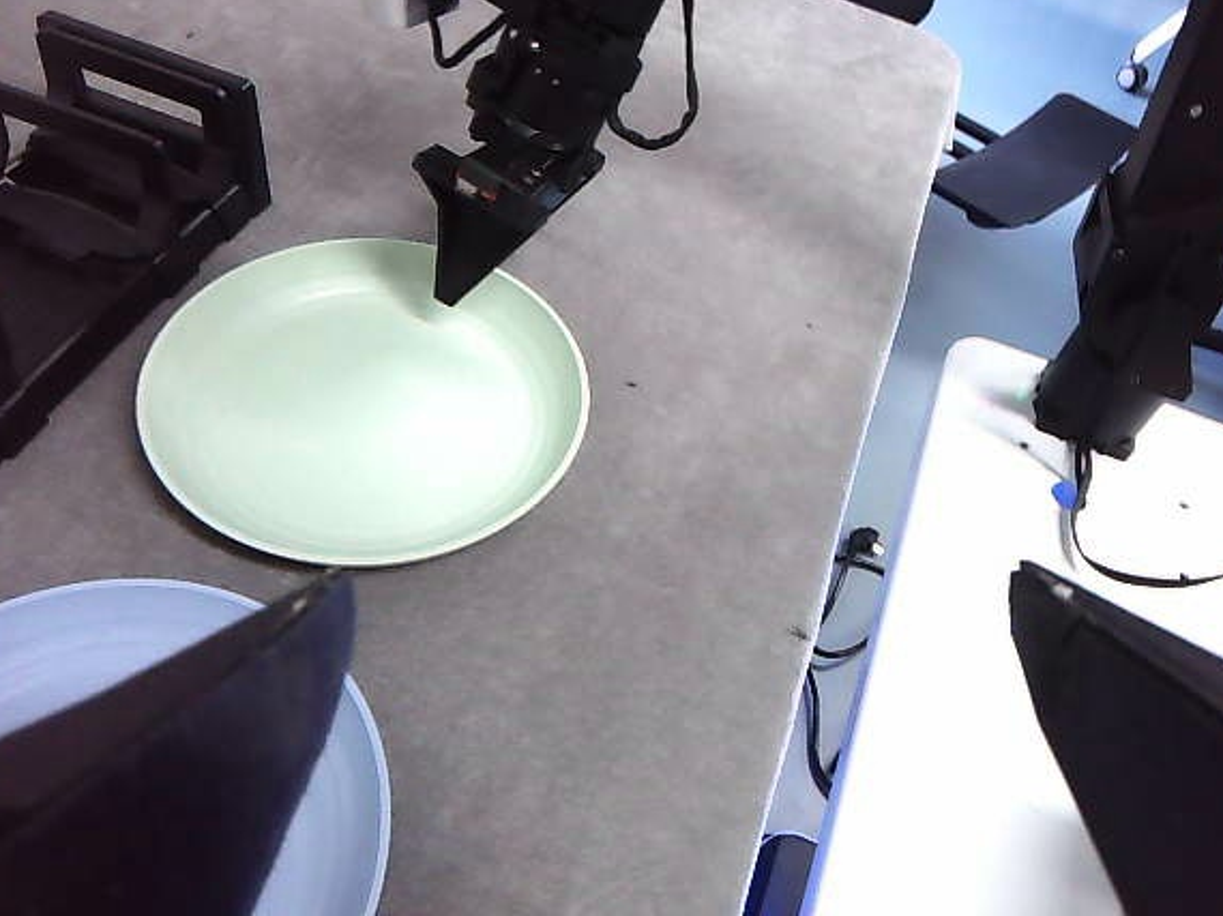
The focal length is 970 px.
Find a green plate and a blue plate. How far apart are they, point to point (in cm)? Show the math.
Green plate: at (346, 421), depth: about 47.3 cm
Blue plate: at (65, 629), depth: about 37.0 cm
Gap in the image plane: about 10.4 cm
Depth gap = 47.3 - 37.0 = 10.3 cm
Distance = sqrt(gap in the image plane^2 + depth gap^2) = sqrt(10.4^2 + 10.3^2) = 14.6 cm
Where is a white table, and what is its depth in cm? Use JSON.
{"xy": [1099, 533], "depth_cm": 51.9}
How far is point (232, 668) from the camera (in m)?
0.101
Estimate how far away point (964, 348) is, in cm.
59.7
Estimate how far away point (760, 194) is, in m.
0.657
